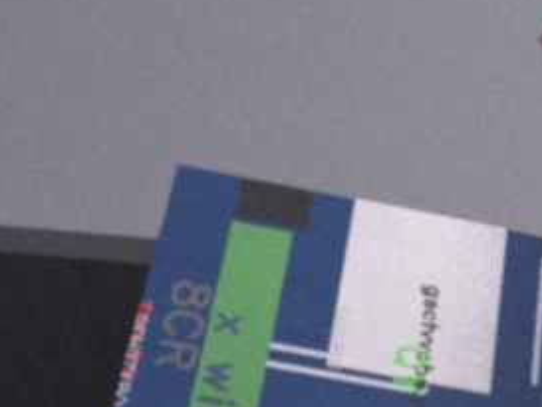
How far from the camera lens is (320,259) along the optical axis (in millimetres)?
339

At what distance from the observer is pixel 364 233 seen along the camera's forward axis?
0.344m

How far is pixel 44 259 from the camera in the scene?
0.447 meters

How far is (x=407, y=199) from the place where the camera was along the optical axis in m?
0.824
